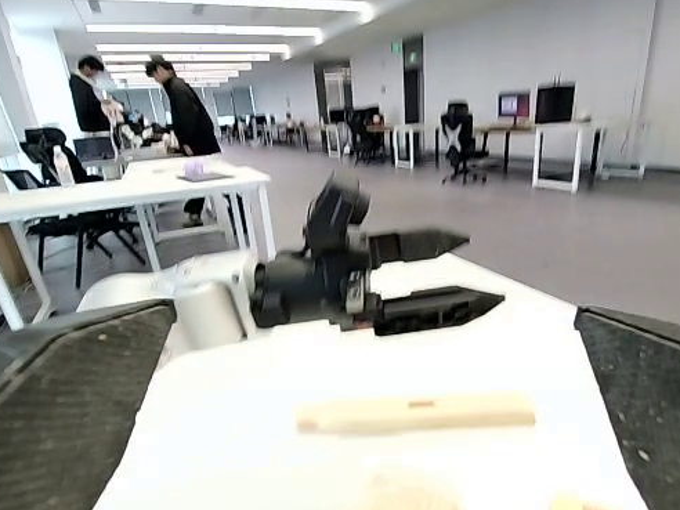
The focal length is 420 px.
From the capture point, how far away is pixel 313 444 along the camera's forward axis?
40.5 cm

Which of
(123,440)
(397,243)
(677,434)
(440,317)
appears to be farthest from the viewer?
(397,243)

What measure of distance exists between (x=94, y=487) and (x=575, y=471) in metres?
0.385

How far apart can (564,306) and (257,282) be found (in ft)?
1.738

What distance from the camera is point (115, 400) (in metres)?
0.078

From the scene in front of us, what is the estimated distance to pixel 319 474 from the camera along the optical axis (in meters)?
0.368

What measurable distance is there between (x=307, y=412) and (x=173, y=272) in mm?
238

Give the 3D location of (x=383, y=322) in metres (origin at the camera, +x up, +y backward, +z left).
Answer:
(-0.039, -0.236, -0.025)

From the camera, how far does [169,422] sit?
0.465 meters

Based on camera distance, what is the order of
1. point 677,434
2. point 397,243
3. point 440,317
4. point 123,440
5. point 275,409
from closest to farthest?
point 677,434 < point 123,440 < point 440,317 < point 397,243 < point 275,409

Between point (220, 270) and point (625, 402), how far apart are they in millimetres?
236

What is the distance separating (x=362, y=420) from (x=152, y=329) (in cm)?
37.3

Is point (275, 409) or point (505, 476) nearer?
point (505, 476)

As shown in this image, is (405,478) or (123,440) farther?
(405,478)

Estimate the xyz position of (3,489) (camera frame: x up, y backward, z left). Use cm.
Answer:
(-2.9, -5.4, 4.2)

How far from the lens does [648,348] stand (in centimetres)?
6.8

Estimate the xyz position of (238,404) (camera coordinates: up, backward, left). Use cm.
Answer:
(-17.0, -48.0, 11.5)

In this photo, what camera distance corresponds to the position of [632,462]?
6.9 cm

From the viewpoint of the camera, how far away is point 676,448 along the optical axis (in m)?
0.060

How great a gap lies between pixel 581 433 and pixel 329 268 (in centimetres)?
30.7

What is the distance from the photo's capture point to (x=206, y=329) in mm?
269

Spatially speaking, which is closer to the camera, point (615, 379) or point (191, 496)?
point (615, 379)

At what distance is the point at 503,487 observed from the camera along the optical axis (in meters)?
0.329
